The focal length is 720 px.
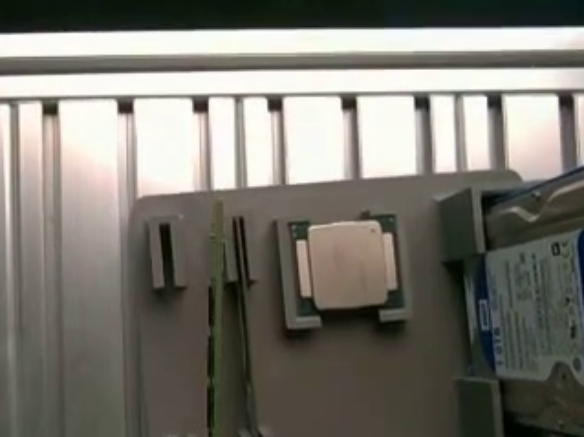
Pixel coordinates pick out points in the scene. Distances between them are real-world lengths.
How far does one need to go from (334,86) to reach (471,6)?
1.059 metres

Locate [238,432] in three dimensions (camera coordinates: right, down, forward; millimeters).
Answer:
(-26, 107, 354)

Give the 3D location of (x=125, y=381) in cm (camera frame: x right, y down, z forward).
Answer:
(-8.5, 8.4, 35.8)

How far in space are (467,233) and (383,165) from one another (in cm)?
6.2

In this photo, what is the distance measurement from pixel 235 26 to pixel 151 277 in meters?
0.994

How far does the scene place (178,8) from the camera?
128.1cm

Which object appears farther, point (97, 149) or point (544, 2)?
point (544, 2)

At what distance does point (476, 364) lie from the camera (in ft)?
1.227

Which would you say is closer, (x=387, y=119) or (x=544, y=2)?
(x=387, y=119)

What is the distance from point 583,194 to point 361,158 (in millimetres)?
135

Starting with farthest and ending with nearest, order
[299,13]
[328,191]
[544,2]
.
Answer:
[544,2]
[299,13]
[328,191]

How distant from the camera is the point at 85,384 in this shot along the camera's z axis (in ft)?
1.159

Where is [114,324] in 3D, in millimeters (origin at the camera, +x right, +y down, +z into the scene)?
(-92, 55, 362)

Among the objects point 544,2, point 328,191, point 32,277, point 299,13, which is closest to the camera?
point 32,277

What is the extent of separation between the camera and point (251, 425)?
0.350 metres

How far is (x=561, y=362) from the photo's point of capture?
0.997ft

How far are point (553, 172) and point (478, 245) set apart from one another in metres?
0.089

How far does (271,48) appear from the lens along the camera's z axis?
404mm

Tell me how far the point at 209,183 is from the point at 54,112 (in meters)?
0.092

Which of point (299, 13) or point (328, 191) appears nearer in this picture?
point (328, 191)

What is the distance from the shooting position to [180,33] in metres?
0.397

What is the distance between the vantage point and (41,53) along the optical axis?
1.243ft

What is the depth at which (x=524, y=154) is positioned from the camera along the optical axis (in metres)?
0.420
